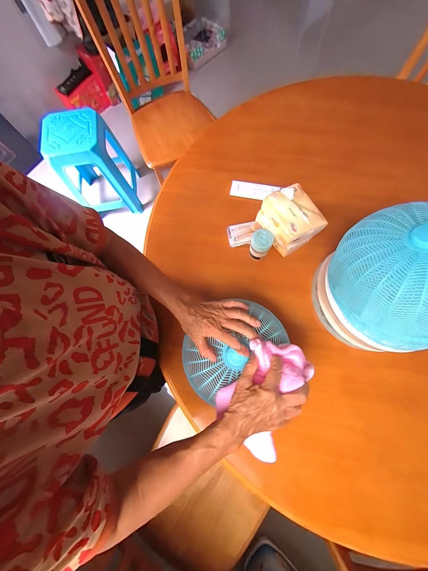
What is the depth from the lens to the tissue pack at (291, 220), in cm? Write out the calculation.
Edges: (271, 193), (307, 242)
Physical span parallel to the image plane: about 14.8 cm
Span in the image = sqrt((307 - 271)^2 + (242 - 193)^2) = 61 px
Focal length: about 210 px
Depth = focal length * physical span / span in the image = 210 * 14.8 / 61 = 51.0 cm
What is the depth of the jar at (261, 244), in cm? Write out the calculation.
Edges: (260, 228), (260, 259)
Physical span parallel to the image plane: about 7.5 cm
Span in the image = 259 - 228 = 31 px
Depth = focal length * physical span / span in the image = 210 * 7.5 / 31 = 50.8 cm
